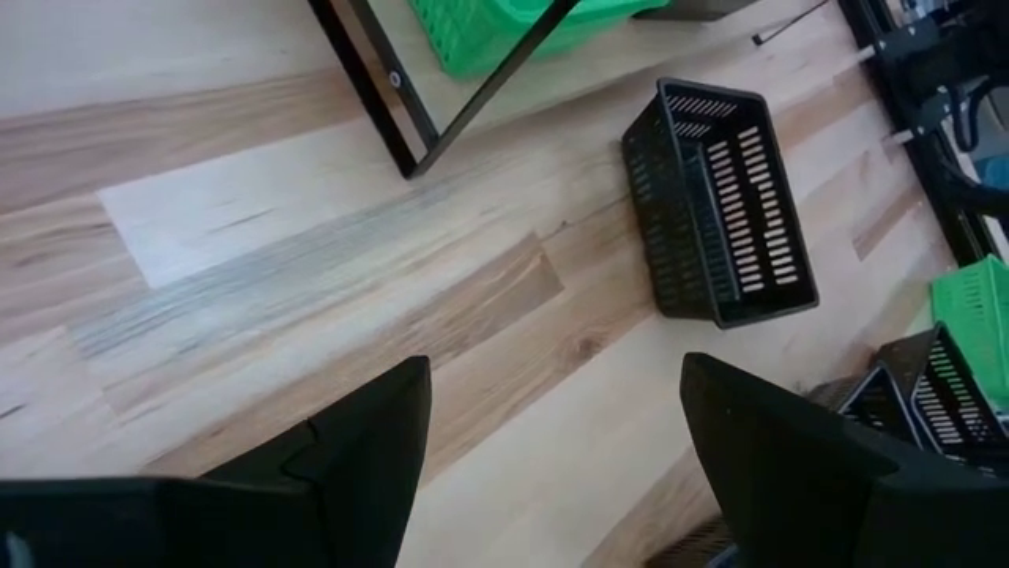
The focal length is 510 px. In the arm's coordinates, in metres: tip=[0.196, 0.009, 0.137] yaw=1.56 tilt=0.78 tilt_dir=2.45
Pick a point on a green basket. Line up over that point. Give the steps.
Green basket: at (475, 29)
Going straight down, the gripper lands at: (358, 395)
Gap right in the image ≈ 0.013 m
Gap up in the image ≈ 0.142 m
Image right, in the arm's axes = (cos(yaw), sin(yaw)) = (cos(1.56), sin(1.56)) = (0.011, 1.000)
Image up, in the arm's axes = (-sin(yaw), cos(yaw)) = (-1.000, 0.011)
Move = gap right · image right + gap up · image up = 0.013 · (0.011, 1.000) + 0.142 · (-1.000, 0.011) = (-0.142, 0.015) m
New position = tip + move = (0.196, 0.009) + (-0.142, 0.015) = (0.054, 0.024) m
Length of the move = √((-0.142)² + 0.015²) = 0.143 m
Lined up before moving (within 0.02 m)? 0.143 ≥ 0.02, so no
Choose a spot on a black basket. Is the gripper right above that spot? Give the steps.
Black basket: at (727, 259)
Going straight down, the gripper lands at: (358, 395)
Gap right in the image ≈ 0.276 m
Gap up in the image ≈ 0.106 m
Image right, in the arm's axes = (cos(yaw), sin(yaw)) = (cos(1.56), sin(1.56)) = (0.011, 1.000)
Image up, in the arm's axes = (-sin(yaw), cos(yaw)) = (-1.000, 0.011)
Move = gap right · image right + gap up · image up = 0.276 · (0.011, 1.000) + 0.106 · (-1.000, 0.011) = (-0.103, 0.277) m
New position = tip + move = (0.196, 0.009) + (-0.103, 0.277) = (0.093, 0.286) m
Length of the move = √((-0.103)² + 0.277²) = 0.296 m
Lined up (within 0.02 m)? 0.296 ≥ 0.02, so no
